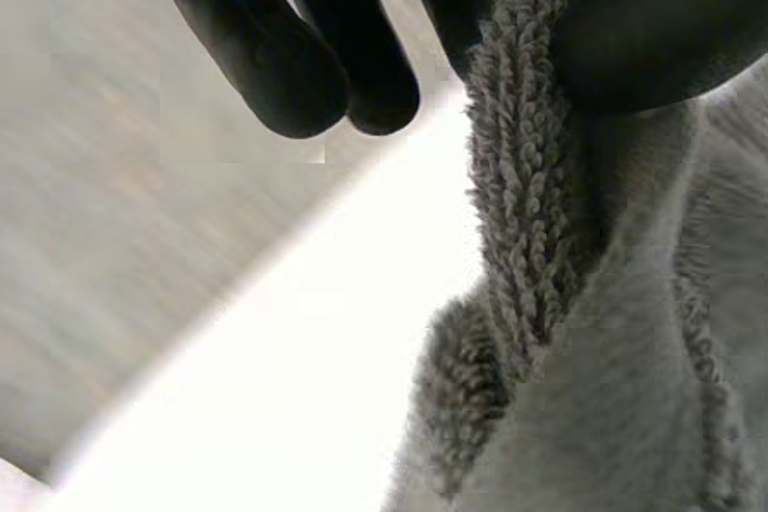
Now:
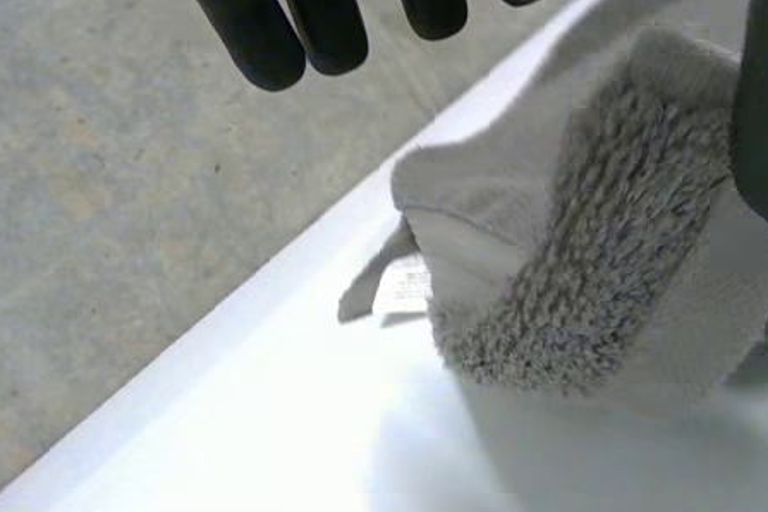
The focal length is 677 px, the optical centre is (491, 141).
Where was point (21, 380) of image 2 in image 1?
[100, 338]
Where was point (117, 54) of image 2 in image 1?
[152, 45]
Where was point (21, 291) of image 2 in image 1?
[90, 264]
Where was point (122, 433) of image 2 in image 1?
[188, 396]
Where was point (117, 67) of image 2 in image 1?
[153, 58]
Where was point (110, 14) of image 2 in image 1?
[141, 8]
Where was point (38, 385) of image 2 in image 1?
[114, 342]
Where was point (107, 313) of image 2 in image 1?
[166, 280]
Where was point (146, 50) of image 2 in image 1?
[178, 40]
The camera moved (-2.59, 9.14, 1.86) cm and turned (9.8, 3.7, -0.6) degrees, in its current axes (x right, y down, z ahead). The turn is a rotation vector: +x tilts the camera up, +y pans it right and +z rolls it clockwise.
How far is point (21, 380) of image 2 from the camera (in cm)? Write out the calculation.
In image 1: (100, 338)
Lens distortion: small
With the camera's turn undone = (100, 338) rotated by (-9.8, -3.7, 0.6) degrees = (6, 479)
Shift in y = 479 - 380 = 99 px
Pixels from centre = 479 - 141 = 338 px
Depth = (focal length * move down - pixels from centre * move ahead) / shift = (677 * 9.14 - 338 * 1.86) / 99 = (6187.78 - 628.68) / 99 = 5559.1 / 99 = 56.2 cm
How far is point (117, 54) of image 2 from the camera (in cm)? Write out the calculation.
In image 1: (152, 45)
Lens distortion: small
With the camera's turn undone = (152, 45) rotated by (-9.8, -3.7, 0.6) degrees = (100, 156)
Shift in y = 156 - 54 = 102 px
Pixels from centre = 156 - 141 = 15 px
Depth = (focal length * move down - pixels from centre * move ahead) / shift = (677 * 9.14 - 15 * 1.86) / 102 = (6187.78 - 27.9) / 102 = 6159.88 / 102 = 60.4 cm
